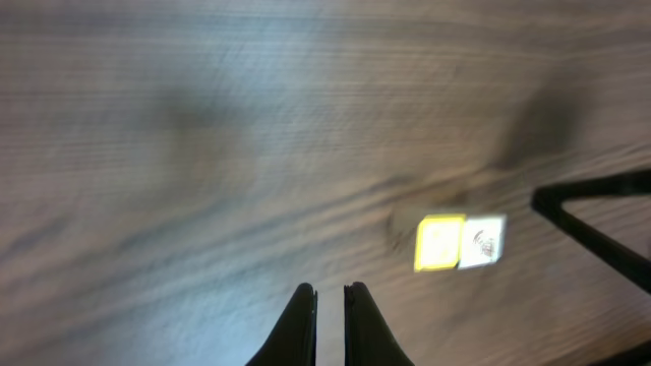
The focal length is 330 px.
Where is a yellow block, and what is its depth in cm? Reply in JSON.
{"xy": [439, 227], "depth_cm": 18.7}
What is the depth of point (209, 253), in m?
0.178
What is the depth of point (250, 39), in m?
0.167
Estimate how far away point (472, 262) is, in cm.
19.8
